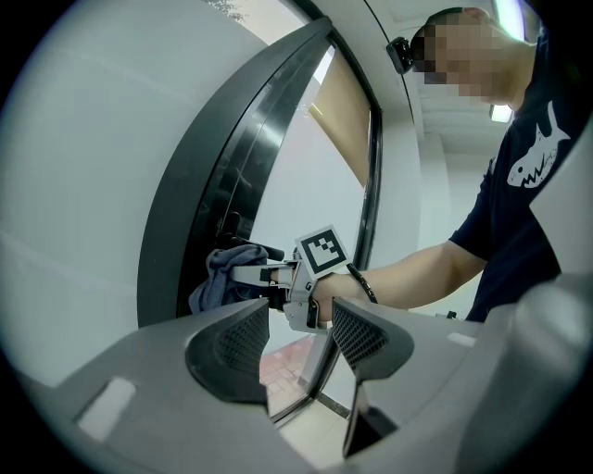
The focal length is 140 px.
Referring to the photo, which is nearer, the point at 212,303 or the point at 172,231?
the point at 172,231

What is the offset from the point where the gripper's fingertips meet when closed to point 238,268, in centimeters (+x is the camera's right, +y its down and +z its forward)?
(-10.5, 0.2, 10.4)

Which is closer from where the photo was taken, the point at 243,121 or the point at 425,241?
the point at 243,121

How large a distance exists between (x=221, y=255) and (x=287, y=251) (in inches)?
8.45

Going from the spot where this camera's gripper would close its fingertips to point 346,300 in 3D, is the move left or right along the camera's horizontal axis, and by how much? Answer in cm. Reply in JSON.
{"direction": "right", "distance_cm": 2.3}

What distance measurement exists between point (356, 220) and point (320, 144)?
446 millimetres

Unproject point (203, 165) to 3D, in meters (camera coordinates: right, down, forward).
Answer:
(-0.141, -0.103, 0.172)

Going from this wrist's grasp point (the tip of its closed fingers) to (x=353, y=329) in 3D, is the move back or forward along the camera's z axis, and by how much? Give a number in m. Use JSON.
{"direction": "back", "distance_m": 0.043}

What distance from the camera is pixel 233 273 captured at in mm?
215

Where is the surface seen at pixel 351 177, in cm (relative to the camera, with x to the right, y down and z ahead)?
(26.3, -28.4, 63.7)

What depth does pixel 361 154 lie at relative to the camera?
0.696m

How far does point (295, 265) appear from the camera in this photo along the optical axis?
0.681 ft

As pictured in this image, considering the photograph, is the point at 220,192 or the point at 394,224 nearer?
the point at 220,192

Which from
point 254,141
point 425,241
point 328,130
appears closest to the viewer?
point 254,141

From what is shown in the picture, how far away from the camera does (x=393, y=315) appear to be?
52 millimetres

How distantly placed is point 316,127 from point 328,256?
46.8 centimetres

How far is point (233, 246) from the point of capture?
0.242 metres

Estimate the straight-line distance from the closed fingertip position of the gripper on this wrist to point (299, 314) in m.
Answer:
0.110

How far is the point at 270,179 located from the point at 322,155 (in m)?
0.259

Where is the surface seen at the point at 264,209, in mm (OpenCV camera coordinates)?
(-81, -61, 329)

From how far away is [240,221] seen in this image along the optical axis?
0.275m

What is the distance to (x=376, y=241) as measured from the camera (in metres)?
0.838

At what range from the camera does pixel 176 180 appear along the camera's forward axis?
148mm

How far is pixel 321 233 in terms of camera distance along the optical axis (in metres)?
0.213

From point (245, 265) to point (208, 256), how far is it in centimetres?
6.1

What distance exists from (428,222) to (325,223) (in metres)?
1.195

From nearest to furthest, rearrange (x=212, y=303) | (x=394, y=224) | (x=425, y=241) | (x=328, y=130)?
(x=212, y=303)
(x=328, y=130)
(x=394, y=224)
(x=425, y=241)
